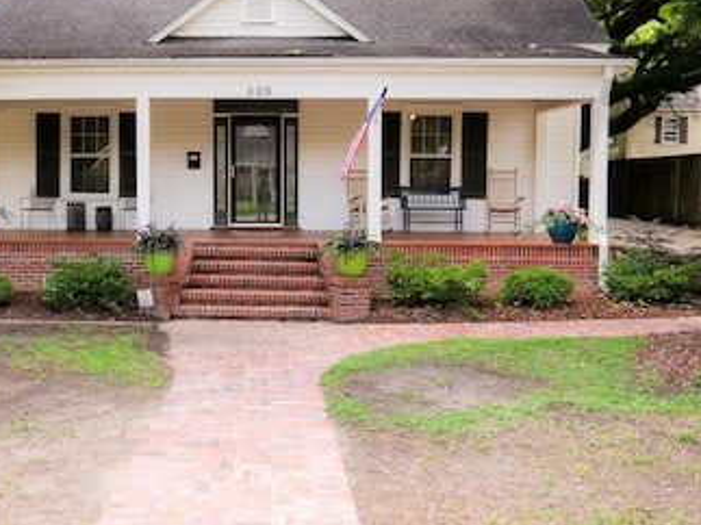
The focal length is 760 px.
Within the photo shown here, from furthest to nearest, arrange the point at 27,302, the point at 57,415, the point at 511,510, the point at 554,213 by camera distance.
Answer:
the point at 554,213
the point at 27,302
the point at 57,415
the point at 511,510

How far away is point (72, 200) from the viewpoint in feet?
41.9

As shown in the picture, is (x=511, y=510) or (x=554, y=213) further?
(x=554, y=213)

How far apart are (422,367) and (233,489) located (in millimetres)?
3224

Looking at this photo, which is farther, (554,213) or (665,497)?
(554,213)

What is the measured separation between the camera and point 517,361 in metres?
7.54

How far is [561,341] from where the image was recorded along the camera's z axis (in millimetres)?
8464

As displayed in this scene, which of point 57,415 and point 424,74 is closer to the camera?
point 57,415

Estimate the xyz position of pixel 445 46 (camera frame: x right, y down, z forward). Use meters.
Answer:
(1.41, -3.28, 11.72)

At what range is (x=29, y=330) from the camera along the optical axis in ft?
27.2

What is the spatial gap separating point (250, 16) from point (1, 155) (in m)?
5.05

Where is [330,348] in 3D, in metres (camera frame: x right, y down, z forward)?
(-0.23, 0.89, 8.06)

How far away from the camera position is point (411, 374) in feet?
22.9

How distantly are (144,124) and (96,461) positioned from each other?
21.3ft

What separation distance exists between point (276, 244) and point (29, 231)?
4.81 metres

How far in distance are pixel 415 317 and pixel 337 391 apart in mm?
3538

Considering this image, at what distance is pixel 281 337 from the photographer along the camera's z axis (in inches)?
335

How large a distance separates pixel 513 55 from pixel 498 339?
4.34m

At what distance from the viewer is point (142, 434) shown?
5.05 meters

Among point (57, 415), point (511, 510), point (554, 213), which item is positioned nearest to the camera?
point (511, 510)

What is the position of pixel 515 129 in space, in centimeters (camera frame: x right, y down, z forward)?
(276, -231, 1356)

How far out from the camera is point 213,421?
5432 millimetres

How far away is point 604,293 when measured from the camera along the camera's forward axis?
36.0 feet
